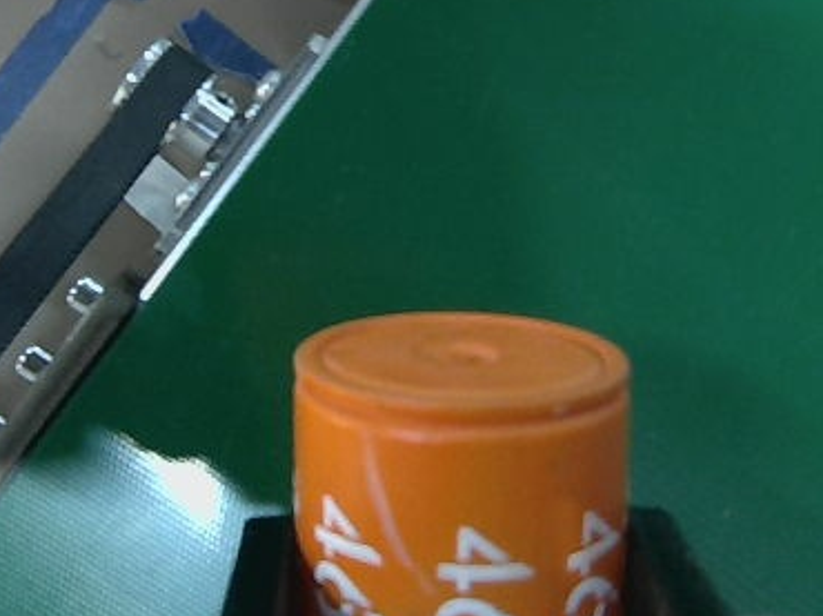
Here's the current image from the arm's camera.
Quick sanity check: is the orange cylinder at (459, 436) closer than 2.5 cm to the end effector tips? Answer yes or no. no
